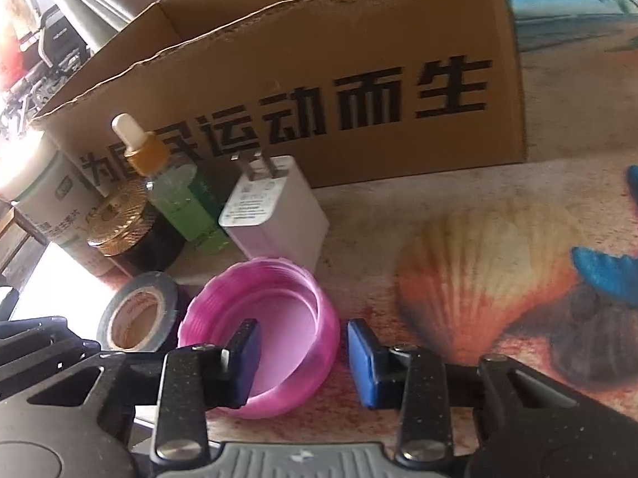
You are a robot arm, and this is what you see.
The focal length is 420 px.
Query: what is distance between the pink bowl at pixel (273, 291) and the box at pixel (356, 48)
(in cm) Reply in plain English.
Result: The estimated distance from the box at pixel (356, 48) to the pink bowl at pixel (273, 291) is 11.5 cm.
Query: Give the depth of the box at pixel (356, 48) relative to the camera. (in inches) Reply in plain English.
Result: The box at pixel (356, 48) has a depth from the camera of 6.8 in.
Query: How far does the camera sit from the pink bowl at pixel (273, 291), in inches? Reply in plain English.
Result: In this image, the depth of the pink bowl at pixel (273, 291) is roughly 7.2 in.
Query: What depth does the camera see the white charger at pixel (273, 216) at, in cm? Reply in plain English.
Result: In this image, the depth of the white charger at pixel (273, 216) is roughly 18.8 cm.
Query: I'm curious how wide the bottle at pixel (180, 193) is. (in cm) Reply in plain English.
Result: The bottle at pixel (180, 193) is roughly 3.2 cm across.
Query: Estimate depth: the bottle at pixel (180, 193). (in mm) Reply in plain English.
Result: The bottle at pixel (180, 193) sits 230 mm from the camera.
